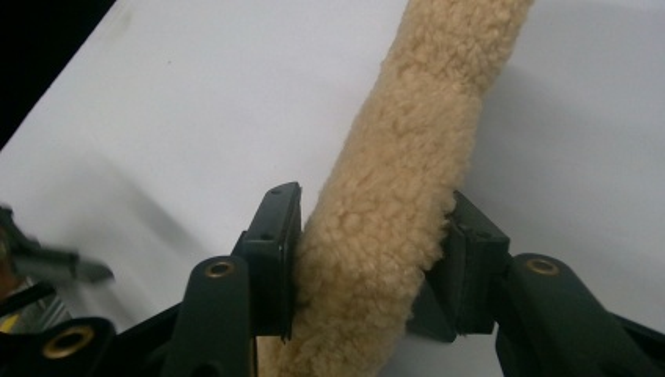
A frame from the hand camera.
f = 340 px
the spot at (618, 117) depth:
0.17 m
the spot at (477, 343) depth:
0.17 m
the spot at (461, 281) depth:
0.07 m
the spot at (623, 299) depth:
0.15 m
the spot at (620, 291) depth:
0.15 m
the spot at (50, 96) depth:
0.37 m
camera-to-spot at (596, 184) distance:
0.17 m
